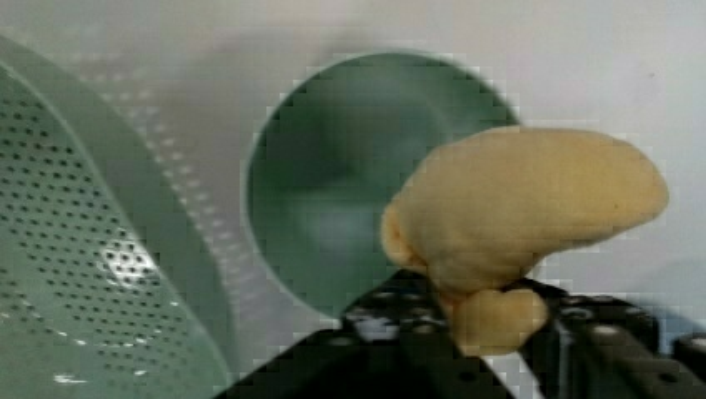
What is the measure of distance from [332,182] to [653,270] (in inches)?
7.13

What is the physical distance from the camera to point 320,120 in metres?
0.281

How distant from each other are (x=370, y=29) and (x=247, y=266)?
0.151m

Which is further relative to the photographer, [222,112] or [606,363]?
[222,112]

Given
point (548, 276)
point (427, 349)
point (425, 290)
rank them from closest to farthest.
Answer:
point (427, 349)
point (425, 290)
point (548, 276)

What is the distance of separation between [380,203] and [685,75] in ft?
0.610

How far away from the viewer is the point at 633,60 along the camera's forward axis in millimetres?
290

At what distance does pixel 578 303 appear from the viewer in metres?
0.135

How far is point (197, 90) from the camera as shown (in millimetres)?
295

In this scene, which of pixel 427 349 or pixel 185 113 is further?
pixel 185 113

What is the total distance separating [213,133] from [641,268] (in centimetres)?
24.8

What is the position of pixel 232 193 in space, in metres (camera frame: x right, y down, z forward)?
(-0.073, 0.000, 0.292)

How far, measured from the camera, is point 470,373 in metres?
0.086

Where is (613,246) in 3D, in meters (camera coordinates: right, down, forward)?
(0.137, 0.028, 0.280)

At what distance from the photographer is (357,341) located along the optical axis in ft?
0.354

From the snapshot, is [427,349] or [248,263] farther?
[248,263]

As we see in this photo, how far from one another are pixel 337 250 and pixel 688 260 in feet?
0.625

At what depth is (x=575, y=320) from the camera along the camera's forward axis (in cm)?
12.6

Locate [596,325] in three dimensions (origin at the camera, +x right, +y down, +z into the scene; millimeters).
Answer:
(56, 31, 122)

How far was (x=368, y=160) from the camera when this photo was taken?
0.944 feet

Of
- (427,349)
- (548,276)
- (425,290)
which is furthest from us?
(548,276)

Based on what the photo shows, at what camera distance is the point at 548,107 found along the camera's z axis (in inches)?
11.40

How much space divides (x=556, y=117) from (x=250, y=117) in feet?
0.569
